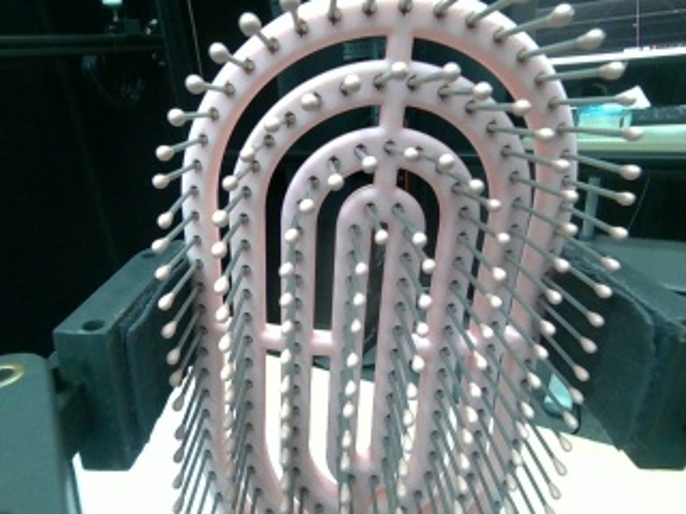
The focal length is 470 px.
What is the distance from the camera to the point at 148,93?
1.256 m

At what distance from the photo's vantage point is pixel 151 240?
1.346 m

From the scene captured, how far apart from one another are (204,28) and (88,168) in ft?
1.600

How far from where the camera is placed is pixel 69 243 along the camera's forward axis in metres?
1.125

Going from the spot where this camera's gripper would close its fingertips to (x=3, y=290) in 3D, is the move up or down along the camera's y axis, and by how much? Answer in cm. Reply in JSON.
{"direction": "down", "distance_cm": 6.4}

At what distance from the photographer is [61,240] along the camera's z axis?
3.613ft

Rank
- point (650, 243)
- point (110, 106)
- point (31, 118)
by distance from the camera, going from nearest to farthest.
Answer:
point (31, 118) → point (110, 106) → point (650, 243)

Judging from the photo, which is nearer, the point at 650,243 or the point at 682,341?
the point at 682,341

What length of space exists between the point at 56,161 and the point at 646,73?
4.984 ft

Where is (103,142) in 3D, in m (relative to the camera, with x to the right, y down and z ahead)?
(-0.616, -0.296, 1.175)

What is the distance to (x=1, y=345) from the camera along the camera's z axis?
0.997 metres

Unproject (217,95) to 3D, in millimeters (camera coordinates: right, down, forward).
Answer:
(-22, -28, 81)

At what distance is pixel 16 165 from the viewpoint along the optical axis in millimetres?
982

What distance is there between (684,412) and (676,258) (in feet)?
5.172

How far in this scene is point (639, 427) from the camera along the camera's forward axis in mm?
76

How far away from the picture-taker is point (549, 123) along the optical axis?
83 mm

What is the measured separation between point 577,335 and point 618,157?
914 mm

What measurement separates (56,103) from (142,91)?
252 mm

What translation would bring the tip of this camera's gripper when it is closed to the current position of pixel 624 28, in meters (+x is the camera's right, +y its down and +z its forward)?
(0.704, -0.584, 1.075)

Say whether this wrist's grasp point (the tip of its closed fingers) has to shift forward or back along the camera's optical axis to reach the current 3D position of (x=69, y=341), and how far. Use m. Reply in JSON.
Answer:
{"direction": "back", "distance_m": 0.045}

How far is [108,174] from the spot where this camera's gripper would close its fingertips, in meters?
1.274

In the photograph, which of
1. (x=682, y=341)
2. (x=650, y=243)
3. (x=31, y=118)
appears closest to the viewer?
(x=682, y=341)

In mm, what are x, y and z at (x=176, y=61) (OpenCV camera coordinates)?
(-441, -521, 1216)

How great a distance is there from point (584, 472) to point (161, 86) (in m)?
1.329

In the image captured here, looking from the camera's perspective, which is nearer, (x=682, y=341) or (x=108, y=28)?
(x=682, y=341)

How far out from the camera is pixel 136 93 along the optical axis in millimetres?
1229

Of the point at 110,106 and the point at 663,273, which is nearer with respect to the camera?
the point at 110,106
